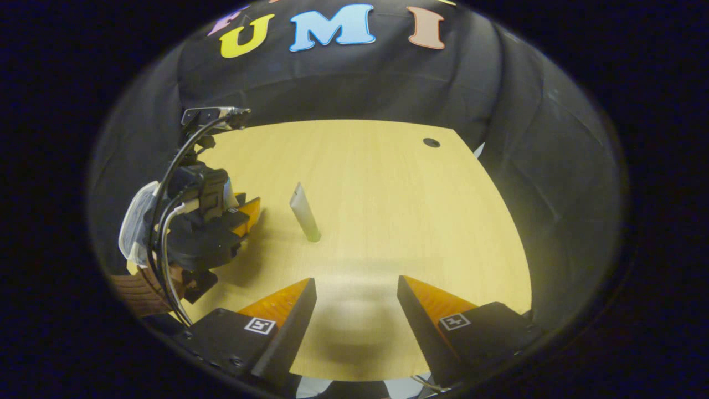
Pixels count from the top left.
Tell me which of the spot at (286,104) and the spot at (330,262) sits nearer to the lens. the spot at (330,262)
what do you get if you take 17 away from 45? 28
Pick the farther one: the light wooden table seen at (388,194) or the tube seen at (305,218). the light wooden table
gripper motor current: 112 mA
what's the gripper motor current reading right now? 112 mA
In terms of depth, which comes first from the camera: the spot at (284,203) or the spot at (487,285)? the spot at (487,285)
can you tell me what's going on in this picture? it's a fisheye view over a table with a slim object standing on it, gripper fingers at the bottom, another gripper with cables on the left, and a dark curtain with big letters behind.
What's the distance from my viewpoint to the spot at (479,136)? 63.6 cm
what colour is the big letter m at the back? light blue
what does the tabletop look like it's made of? wood, or something wood-look
